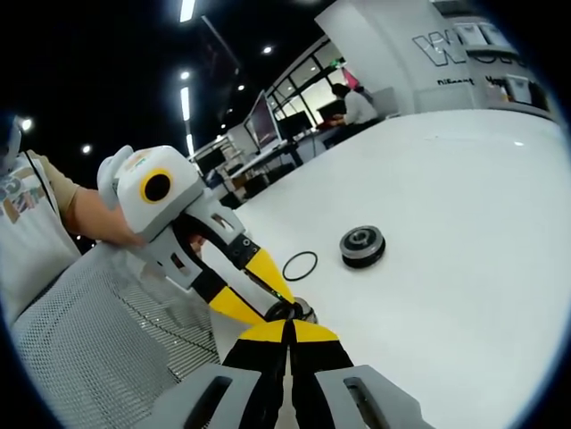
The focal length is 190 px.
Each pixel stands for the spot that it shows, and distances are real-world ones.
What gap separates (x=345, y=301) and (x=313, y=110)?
13.157 ft

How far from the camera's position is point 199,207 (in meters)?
0.16

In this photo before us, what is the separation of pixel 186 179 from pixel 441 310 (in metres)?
0.21

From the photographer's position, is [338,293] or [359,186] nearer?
[338,293]

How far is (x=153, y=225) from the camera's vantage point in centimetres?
12.0

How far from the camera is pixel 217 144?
168.10 inches

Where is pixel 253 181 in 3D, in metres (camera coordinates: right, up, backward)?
(-0.588, 0.785, -3.177)

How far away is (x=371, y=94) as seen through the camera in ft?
5.80

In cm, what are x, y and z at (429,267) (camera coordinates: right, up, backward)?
(11.2, -3.2, -11.7)

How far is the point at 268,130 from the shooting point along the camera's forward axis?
2.481ft

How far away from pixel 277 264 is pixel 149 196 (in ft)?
0.54

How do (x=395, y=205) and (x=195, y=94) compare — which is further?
(x=195, y=94)

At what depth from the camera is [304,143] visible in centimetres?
205.9

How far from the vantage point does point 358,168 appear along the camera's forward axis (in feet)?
1.25

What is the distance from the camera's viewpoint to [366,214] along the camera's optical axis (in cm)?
22.4

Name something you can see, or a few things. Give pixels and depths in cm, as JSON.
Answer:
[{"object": "held wheel", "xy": [300, 310], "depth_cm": 12.9}]

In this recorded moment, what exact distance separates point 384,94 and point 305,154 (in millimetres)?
1287

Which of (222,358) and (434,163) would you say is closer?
(222,358)
